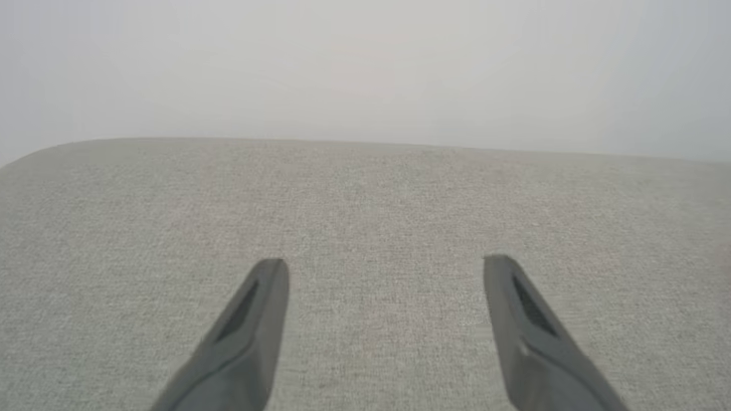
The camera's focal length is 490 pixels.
Relative to the spot at x=412, y=263, the spot at x=635, y=143 is further back by 39cm.
The photo places the spot at x=15, y=73 at a depth of 65cm.
Between the spot at x=578, y=2 and the spot at x=629, y=138, the nearer to the camera turns out to be the spot at x=578, y=2.
